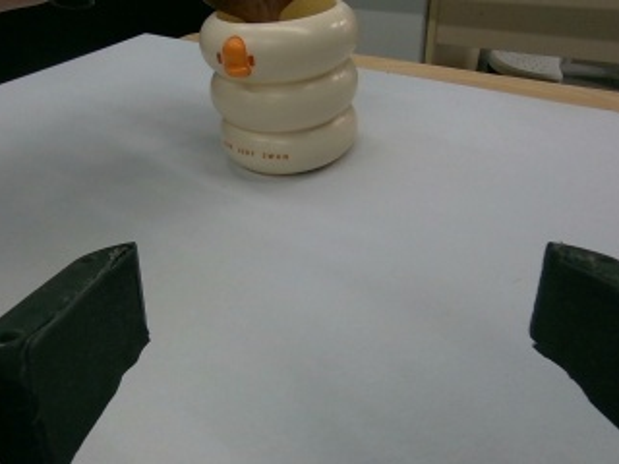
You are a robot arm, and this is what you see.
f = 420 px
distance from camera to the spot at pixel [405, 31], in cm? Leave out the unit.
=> 141.8
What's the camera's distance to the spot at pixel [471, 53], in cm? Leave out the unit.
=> 171.0
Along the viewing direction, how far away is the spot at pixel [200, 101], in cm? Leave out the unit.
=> 41.3
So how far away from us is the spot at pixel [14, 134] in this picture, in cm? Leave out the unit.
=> 38.2
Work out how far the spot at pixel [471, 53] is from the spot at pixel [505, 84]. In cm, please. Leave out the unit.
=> 147.2
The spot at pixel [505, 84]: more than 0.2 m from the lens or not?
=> yes
